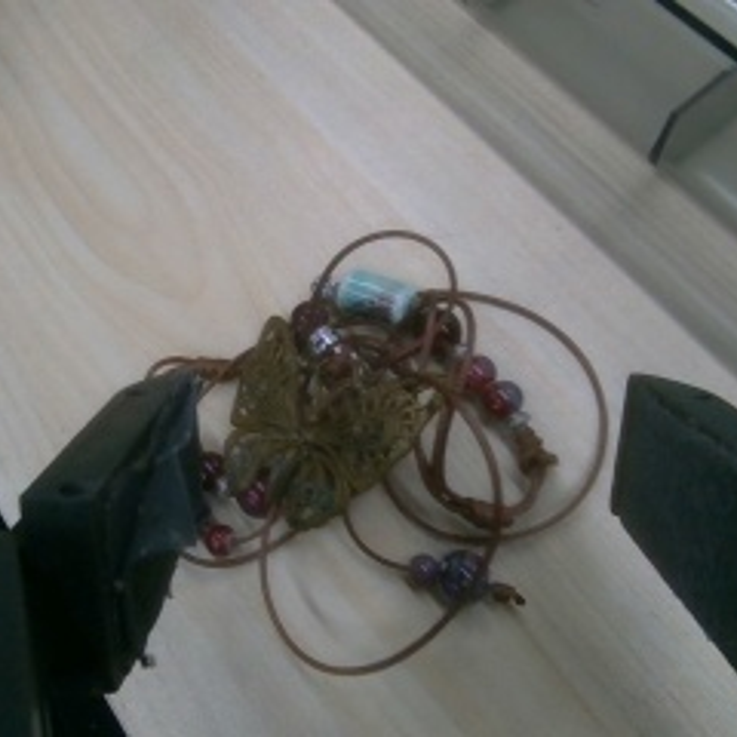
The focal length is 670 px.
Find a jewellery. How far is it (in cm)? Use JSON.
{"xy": [363, 376], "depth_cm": 12.8}
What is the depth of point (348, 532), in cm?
12.8
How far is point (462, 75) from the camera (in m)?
0.161
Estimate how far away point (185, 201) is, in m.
0.162
